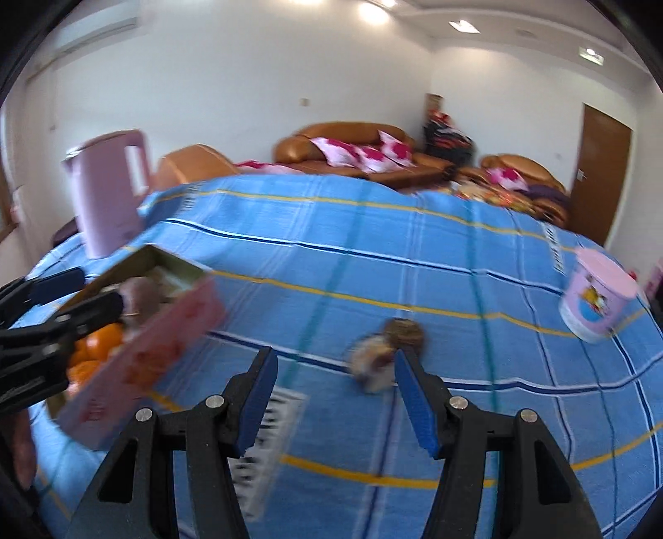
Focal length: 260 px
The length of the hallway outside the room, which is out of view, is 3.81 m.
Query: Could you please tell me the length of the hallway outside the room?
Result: 3.81 m
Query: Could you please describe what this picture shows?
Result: A black gripper is held over a table with a blue checked cloth, on which there are a box of fruit, a pink pitcher and a pink container, with brown sofas and a door in the background.
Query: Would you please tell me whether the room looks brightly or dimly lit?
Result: The room looks brightly lit, with ceiling lights on.
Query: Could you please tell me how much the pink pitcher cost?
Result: I can't tell its price from the photo.
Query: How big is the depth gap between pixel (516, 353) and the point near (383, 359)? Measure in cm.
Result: 2.7cm.
